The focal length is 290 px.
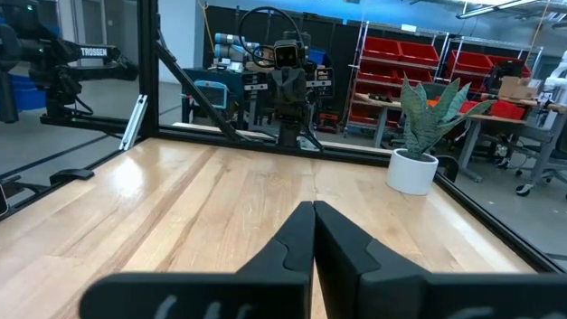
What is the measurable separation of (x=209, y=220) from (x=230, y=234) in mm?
44

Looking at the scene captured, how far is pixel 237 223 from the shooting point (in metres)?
0.426

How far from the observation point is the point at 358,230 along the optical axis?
0.079 meters

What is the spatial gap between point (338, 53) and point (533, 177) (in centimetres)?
250.7

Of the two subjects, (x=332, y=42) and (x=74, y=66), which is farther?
(x=332, y=42)

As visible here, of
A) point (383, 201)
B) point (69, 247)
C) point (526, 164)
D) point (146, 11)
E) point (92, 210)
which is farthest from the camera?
point (526, 164)

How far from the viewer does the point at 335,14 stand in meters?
3.812

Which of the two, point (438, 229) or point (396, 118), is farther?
point (396, 118)

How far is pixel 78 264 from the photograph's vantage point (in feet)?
1.021

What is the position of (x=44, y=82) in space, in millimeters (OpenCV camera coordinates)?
(-579, -186, 702)

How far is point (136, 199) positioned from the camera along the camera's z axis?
450 millimetres

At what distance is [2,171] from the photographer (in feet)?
6.688

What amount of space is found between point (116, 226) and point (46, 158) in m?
2.525

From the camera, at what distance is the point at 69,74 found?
719 mm

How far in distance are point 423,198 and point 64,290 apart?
592 millimetres

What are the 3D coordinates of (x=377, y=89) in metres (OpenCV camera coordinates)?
(1.184, -0.877, 3.702)

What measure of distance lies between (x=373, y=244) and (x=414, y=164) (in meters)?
0.568

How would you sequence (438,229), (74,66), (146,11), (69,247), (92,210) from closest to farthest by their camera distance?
(69,247)
(92,210)
(438,229)
(146,11)
(74,66)

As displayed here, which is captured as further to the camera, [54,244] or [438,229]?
[438,229]

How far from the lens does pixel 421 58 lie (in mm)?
3591

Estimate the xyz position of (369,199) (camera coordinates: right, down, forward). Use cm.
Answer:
(16.3, 7.6, 55.9)

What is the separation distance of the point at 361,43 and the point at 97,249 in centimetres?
381.1

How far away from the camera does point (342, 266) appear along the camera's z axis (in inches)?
2.66
